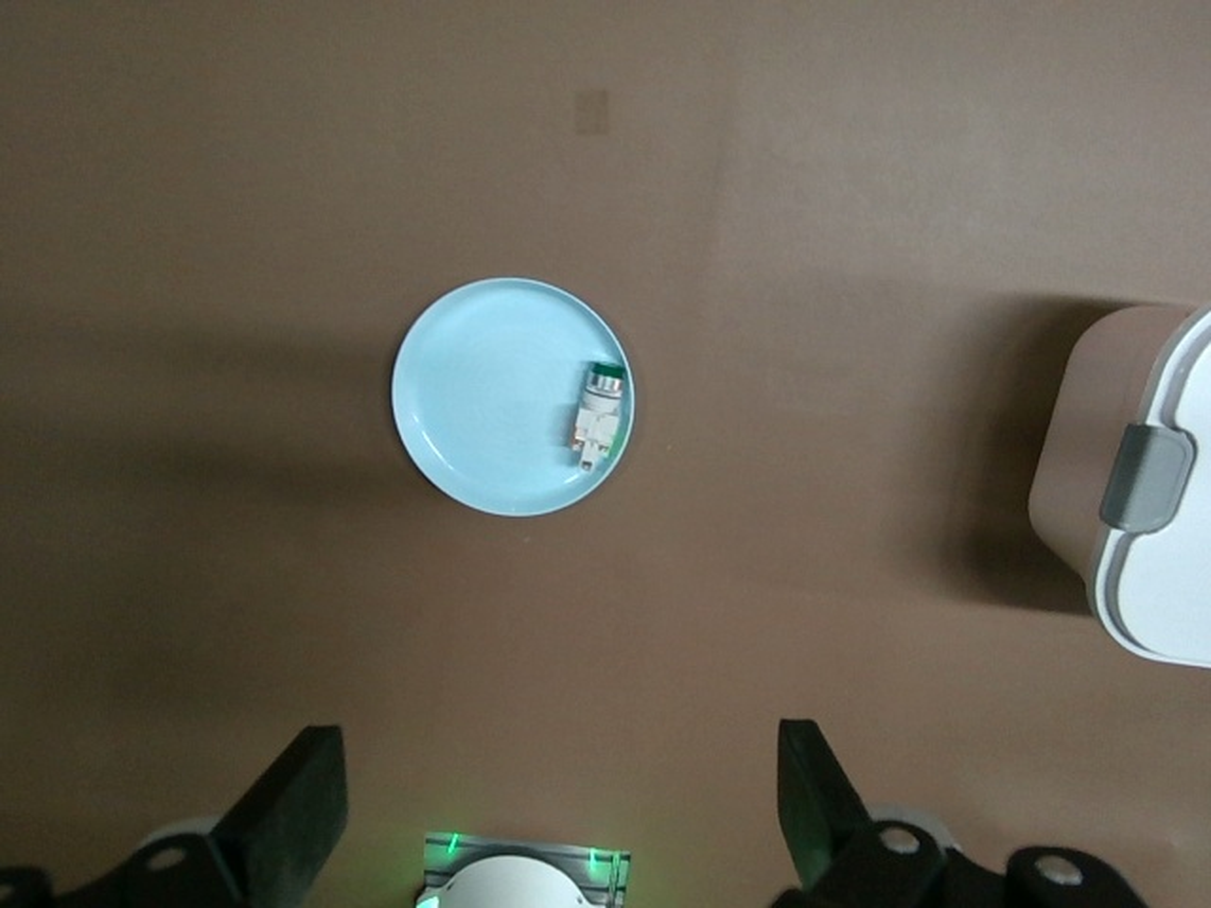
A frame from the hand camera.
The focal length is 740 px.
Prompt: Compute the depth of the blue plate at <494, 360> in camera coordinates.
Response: 56.5 centimetres

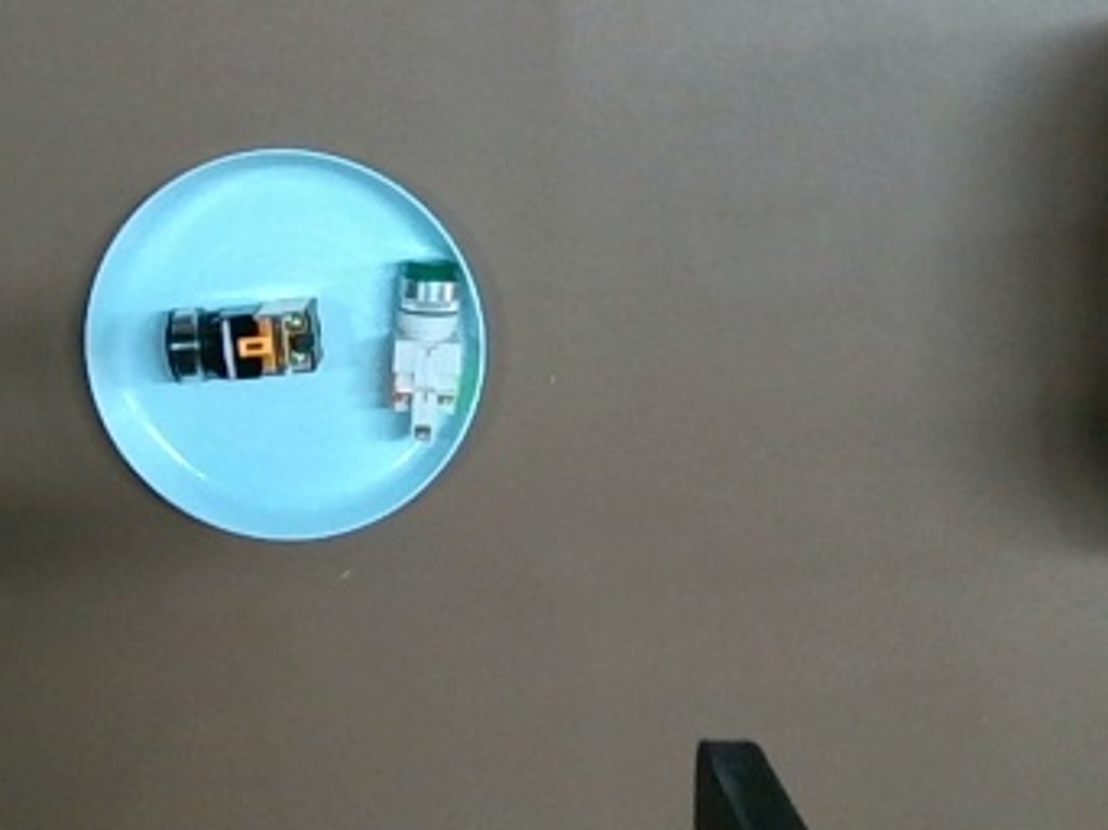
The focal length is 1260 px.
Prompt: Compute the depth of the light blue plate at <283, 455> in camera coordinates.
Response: 60.5 centimetres

